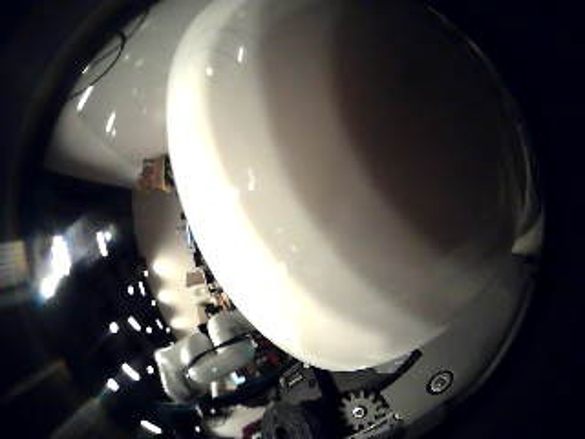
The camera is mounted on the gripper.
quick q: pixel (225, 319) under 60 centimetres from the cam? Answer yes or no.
Yes.
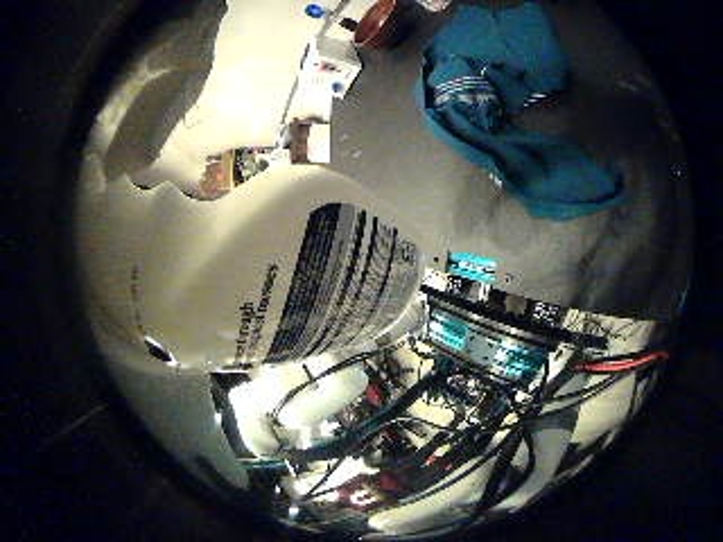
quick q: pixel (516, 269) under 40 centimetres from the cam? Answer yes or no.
Yes.
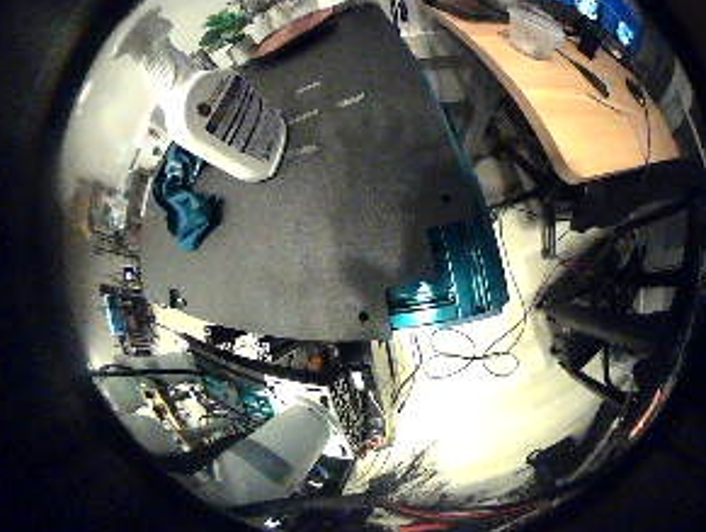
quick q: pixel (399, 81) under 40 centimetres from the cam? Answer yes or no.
Yes.
